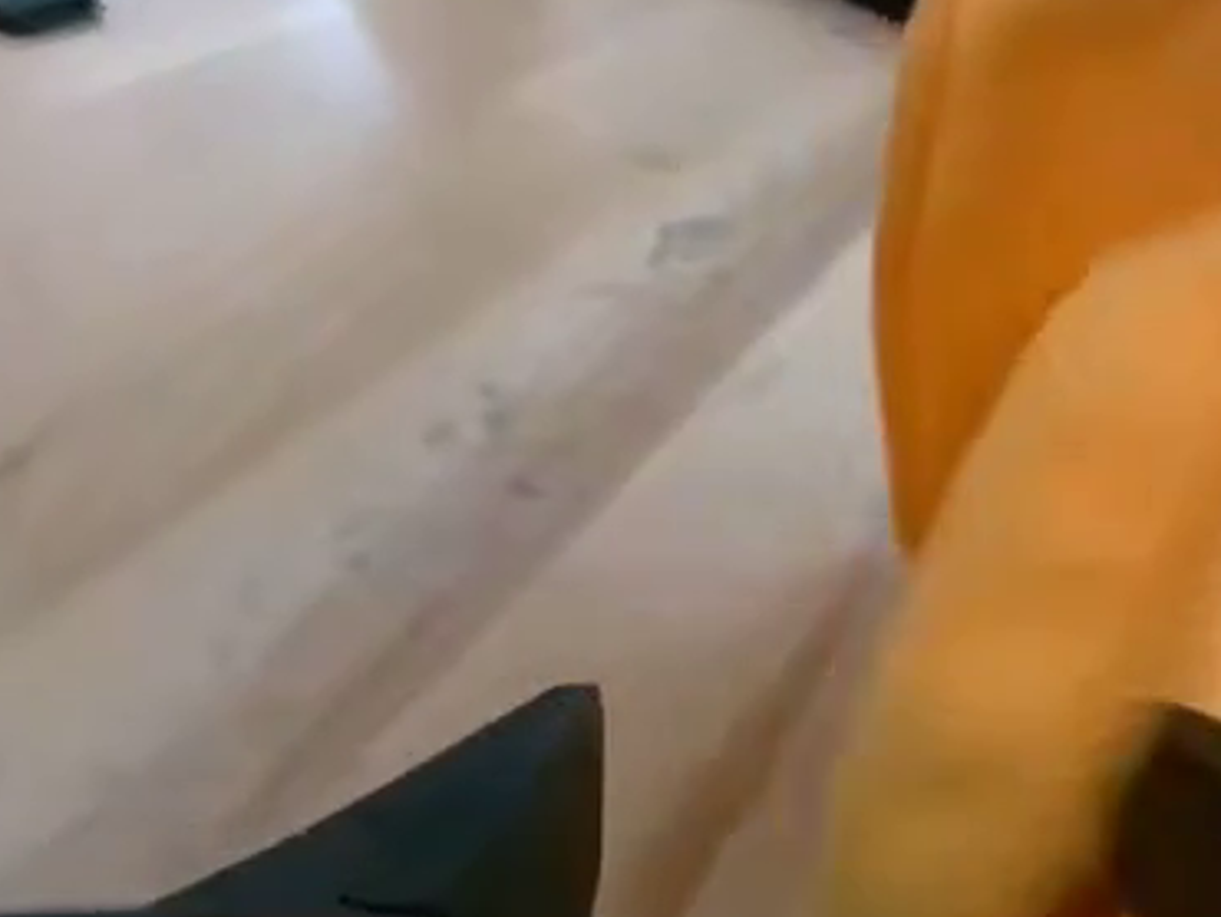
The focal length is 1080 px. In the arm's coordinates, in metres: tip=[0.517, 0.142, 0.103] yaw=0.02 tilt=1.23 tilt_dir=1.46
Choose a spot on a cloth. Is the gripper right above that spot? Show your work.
Cloth: at (998, 757)
Where the gripper would land: (834, 739)
Offset right in the picture ≈ 0.008 m
Offset up in the picture ≈ -0.011 m
Picture right, in the arm's axes = (cos(yaw), sin(yaw)) = (cos(0.02), sin(0.02)) = (1.000, 0.020)
Picture up, in the arm's axes = (-sin(yaw), cos(yaw)) = (-0.020, 1.000)
Move = offset right * picture right + offset up * picture up = 0.008 * (1.000, 0.020) + (-0.011) * (-0.020, 1.000) = (0.008, -0.011) m
Goal = tip + move = (0.517, 0.142) + (0.008, -0.011) = (0.525, 0.131) m
Distance to move = sqrt(0.008^2 + (-0.011)^2) = 0.014 m
Lined up (within 0.02 m)? 0.014 < 0.02, so yes
